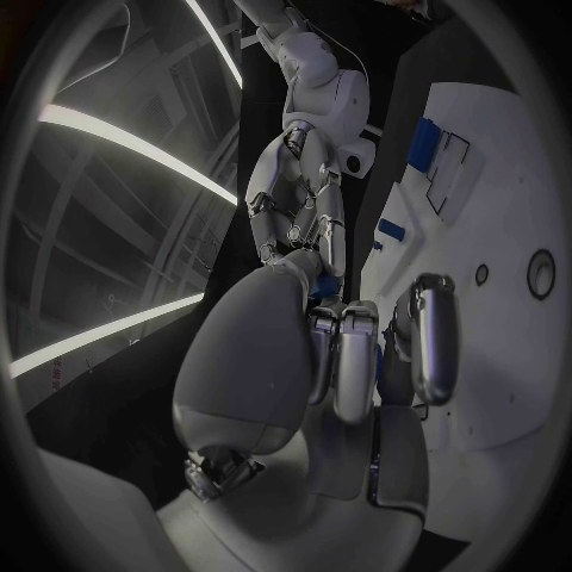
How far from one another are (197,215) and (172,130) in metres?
0.996

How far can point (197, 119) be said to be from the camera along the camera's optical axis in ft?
4.974

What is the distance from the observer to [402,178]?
248mm

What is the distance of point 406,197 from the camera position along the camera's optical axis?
8.36 inches

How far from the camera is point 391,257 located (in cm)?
22.4

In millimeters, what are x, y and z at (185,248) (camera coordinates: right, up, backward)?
(-1466, 439, -2000)

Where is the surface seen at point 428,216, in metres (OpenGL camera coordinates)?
(0.174, 0.071, -0.151)

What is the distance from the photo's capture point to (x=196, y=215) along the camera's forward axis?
1960 mm

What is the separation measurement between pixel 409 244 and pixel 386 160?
30.9 cm

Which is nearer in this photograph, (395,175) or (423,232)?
(423,232)

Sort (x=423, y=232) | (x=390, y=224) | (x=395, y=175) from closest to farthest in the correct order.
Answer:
(x=423, y=232), (x=390, y=224), (x=395, y=175)

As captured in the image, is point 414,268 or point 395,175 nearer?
point 414,268

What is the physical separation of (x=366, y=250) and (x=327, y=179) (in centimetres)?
37.4

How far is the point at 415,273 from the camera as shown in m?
0.168

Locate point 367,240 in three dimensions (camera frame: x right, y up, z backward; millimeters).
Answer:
(233, 112, -443)

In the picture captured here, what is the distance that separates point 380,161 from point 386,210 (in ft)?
0.808

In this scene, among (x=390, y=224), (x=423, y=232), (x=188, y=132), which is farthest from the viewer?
(x=188, y=132)

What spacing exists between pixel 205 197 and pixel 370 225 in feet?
7.531

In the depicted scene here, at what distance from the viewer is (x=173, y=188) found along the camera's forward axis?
1.677 m

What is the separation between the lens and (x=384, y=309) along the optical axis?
0.785 ft

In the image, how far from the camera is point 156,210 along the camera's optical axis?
61.85 inches

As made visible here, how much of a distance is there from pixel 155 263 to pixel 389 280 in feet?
8.045

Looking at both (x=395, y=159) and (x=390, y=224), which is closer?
(x=390, y=224)
